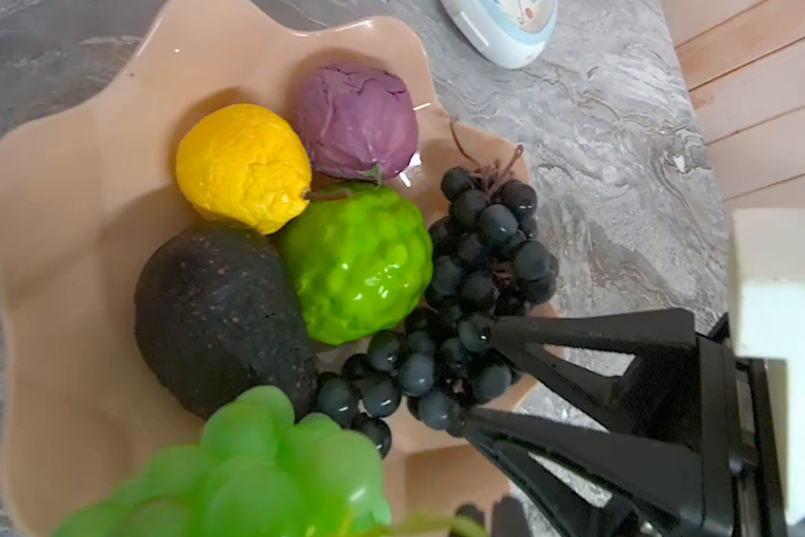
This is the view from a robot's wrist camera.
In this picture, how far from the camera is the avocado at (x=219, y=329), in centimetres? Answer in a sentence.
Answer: In this image, the depth of the avocado at (x=219, y=329) is roughly 20.9cm.
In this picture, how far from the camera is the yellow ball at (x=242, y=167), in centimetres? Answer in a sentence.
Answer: In this image, the depth of the yellow ball at (x=242, y=167) is roughly 22.8cm.
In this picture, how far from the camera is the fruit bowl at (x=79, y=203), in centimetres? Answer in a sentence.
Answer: In this image, the depth of the fruit bowl at (x=79, y=203) is roughly 20.7cm.
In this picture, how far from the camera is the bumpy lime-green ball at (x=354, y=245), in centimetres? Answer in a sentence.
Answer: In this image, the depth of the bumpy lime-green ball at (x=354, y=245) is roughly 24.3cm.
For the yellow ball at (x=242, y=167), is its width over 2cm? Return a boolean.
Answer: True
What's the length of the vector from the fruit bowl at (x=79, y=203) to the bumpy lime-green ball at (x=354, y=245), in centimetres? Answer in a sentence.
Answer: The direct distance between the fruit bowl at (x=79, y=203) and the bumpy lime-green ball at (x=354, y=245) works out to 10.0cm.
